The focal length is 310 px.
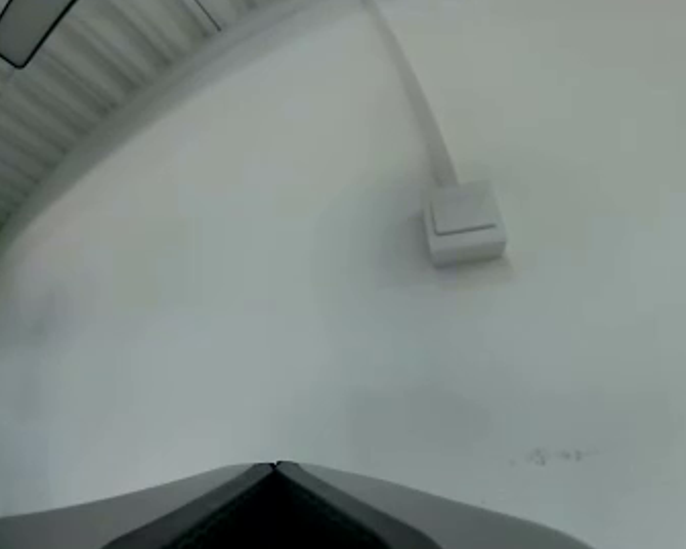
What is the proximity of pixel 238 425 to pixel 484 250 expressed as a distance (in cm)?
38.6

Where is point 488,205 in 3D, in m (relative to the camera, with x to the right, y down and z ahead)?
(0.168, -0.080, 0.353)

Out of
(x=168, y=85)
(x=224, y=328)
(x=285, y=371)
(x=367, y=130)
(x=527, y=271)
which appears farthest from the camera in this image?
(x=168, y=85)

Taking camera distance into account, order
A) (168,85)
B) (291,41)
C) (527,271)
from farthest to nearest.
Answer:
1. (168,85)
2. (291,41)
3. (527,271)

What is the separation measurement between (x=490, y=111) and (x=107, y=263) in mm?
895

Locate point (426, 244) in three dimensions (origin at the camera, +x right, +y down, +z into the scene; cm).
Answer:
(10.8, -3.9, 40.4)

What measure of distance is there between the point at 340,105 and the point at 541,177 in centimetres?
37.1

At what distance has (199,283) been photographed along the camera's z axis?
51.3cm

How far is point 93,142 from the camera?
1.176m

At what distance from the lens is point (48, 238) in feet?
3.198

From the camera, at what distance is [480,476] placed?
0.281 m

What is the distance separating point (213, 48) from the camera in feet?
3.231

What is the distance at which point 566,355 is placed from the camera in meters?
0.304

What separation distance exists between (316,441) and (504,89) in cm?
59.9

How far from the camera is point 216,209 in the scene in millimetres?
575

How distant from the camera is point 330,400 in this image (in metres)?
0.360

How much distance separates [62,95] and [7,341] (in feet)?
4.148

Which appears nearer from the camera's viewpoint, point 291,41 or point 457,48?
point 457,48

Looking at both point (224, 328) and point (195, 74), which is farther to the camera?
point (195, 74)

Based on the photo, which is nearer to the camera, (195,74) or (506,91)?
(506,91)

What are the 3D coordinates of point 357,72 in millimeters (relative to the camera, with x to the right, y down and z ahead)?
(42, -414, 599)

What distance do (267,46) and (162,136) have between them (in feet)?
1.362

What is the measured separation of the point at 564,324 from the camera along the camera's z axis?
0.317m
